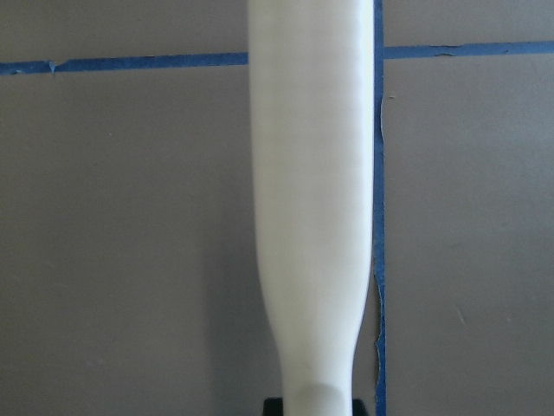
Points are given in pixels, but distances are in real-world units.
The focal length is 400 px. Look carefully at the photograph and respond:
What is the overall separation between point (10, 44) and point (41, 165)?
10.0 centimetres

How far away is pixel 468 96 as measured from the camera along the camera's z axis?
350mm

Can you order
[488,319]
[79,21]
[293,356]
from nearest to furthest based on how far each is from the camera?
1. [293,356]
2. [79,21]
3. [488,319]

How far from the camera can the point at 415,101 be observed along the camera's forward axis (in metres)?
0.349

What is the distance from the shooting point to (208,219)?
0.351 meters

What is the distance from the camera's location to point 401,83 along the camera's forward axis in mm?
346

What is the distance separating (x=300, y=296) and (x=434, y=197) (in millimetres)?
286

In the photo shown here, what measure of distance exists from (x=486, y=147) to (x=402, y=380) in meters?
0.229

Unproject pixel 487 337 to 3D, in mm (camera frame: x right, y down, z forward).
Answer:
(198, 124, 378)

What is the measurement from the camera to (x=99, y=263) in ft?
1.149

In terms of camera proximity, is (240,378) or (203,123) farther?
(240,378)

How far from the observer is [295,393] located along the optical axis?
11.2 cm

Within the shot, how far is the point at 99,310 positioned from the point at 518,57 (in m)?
0.431

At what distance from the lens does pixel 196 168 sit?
0.345 m

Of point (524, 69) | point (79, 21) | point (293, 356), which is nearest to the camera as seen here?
point (293, 356)

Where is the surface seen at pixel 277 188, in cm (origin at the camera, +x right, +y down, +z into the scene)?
(0.0, -0.5, 11.1)

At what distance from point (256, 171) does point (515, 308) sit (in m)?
0.362

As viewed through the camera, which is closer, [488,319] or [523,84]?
[523,84]

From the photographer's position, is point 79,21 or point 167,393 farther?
point 167,393

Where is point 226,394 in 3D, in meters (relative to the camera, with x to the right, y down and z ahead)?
(-0.048, 0.174, 0.371)

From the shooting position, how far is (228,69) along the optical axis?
0.337m

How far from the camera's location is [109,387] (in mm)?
364

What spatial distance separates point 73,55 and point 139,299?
21.4cm
